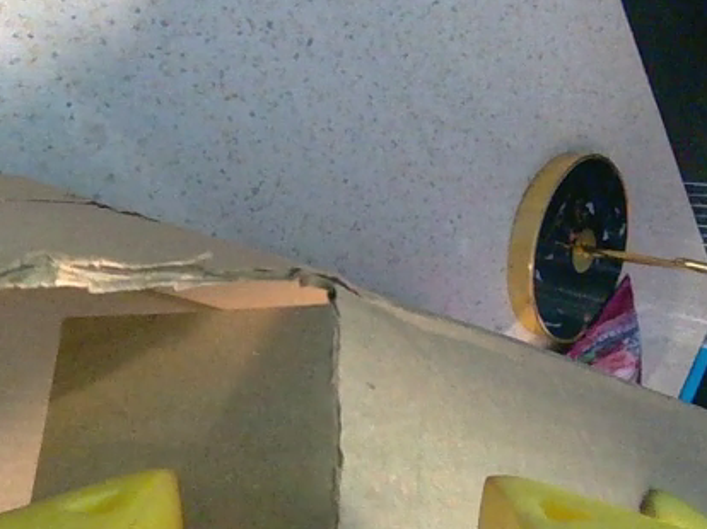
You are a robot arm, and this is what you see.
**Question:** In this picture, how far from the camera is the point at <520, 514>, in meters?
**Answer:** 0.077 meters from the camera.

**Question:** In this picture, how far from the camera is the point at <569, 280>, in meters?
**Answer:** 0.541 meters from the camera.

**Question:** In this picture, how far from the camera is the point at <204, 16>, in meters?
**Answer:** 0.305 meters from the camera.

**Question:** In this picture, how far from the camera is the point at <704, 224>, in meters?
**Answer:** 0.755 meters from the camera.

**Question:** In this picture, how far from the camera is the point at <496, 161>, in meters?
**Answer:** 0.479 meters from the camera.

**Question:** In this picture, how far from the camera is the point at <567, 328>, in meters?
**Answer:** 0.553 meters from the camera.

